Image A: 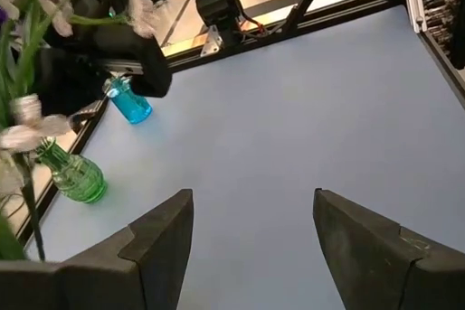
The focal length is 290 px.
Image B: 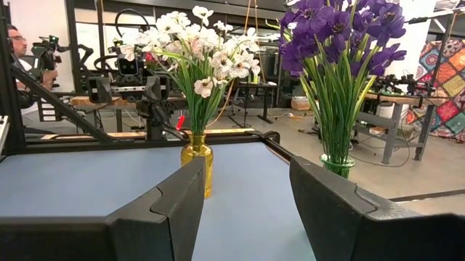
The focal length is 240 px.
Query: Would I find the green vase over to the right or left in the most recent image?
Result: right
